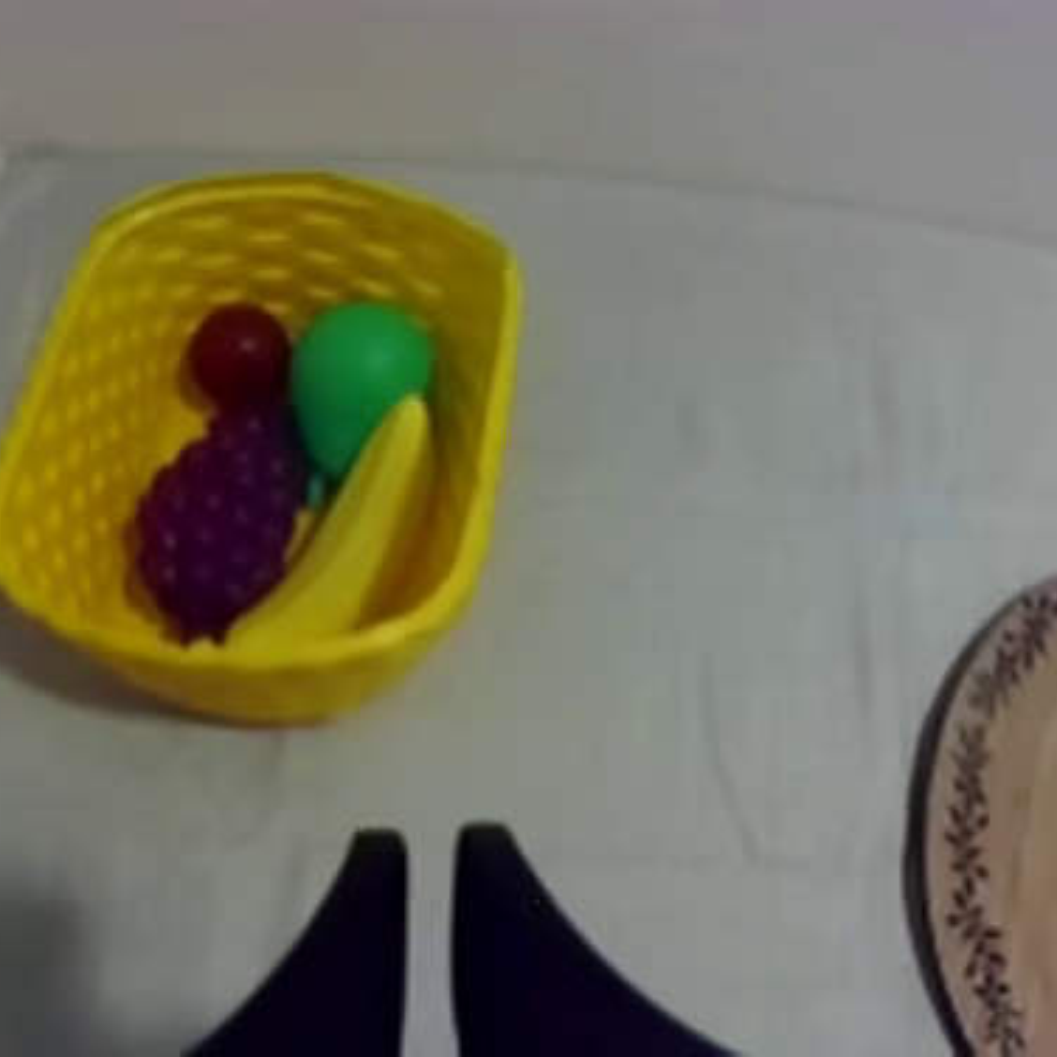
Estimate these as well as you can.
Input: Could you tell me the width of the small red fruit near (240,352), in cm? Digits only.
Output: 4.8
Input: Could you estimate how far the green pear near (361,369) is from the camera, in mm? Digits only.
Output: 460
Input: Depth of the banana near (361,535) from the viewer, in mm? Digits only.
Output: 442
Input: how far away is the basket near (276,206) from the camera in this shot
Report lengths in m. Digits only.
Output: 0.466
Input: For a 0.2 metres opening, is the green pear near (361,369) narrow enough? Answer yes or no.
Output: Yes
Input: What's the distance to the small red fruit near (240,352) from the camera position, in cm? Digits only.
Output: 48.4
